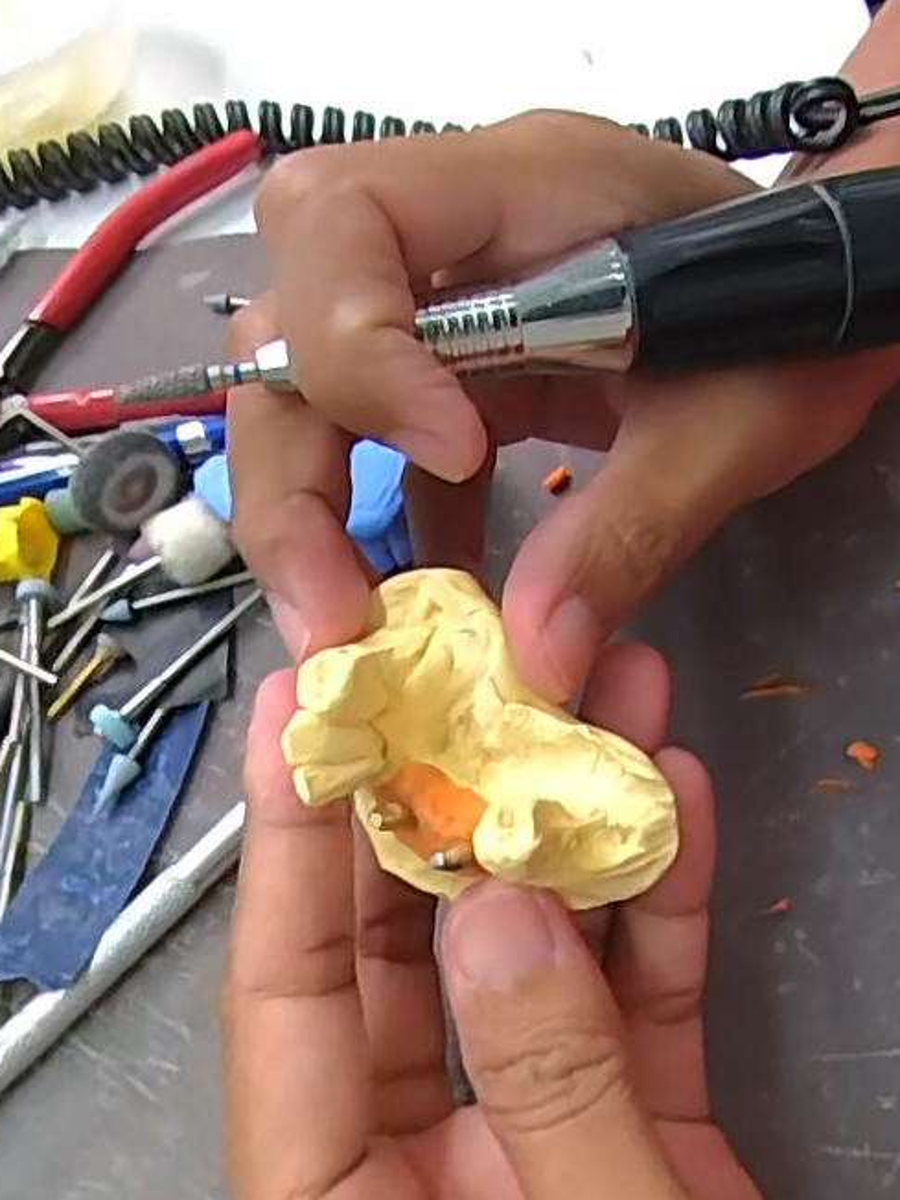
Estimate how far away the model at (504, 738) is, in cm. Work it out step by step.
Endpoints: (376, 592), (657, 881)
Real size ≈ 5.5 cm
Apparent size = √((657 - 376)² + (881 - 592)²) = 403 px
Focal length ≈ 1050 px
Depth = focal length · real size / apparent size = 1050 · 5.5 / 403 = 14.3 cm
